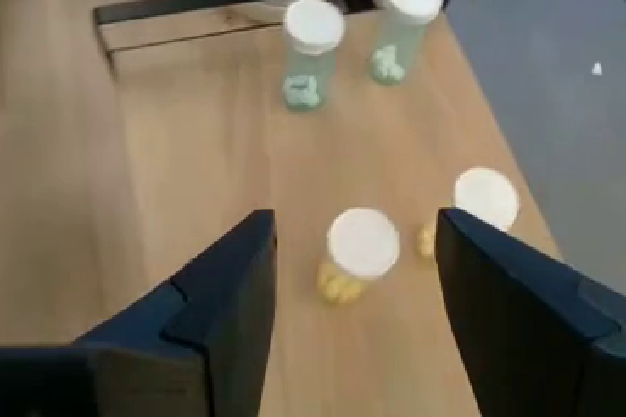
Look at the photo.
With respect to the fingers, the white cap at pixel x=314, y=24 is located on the left.
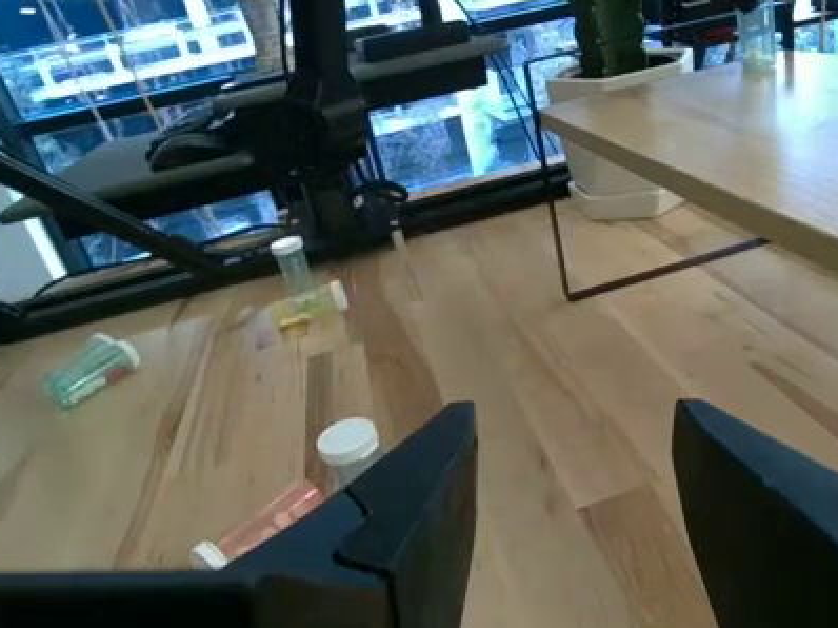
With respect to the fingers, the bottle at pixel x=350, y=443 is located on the left.
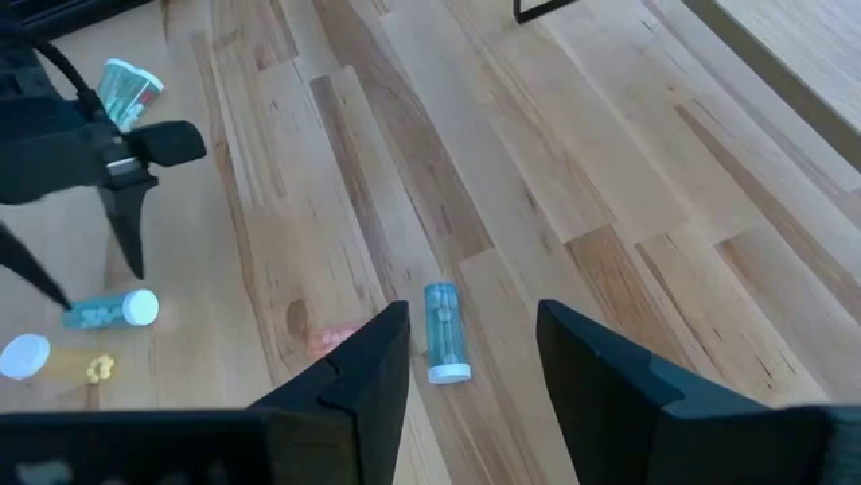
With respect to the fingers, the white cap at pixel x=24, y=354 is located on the left.
